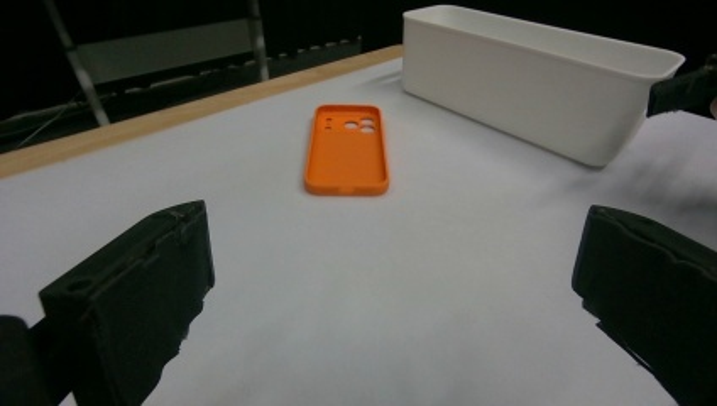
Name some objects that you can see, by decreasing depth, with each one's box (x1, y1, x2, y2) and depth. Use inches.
- orange phone case: [304, 105, 389, 196]; 14.3 in
- white plastic bin: [402, 5, 685, 167]; 13.2 in

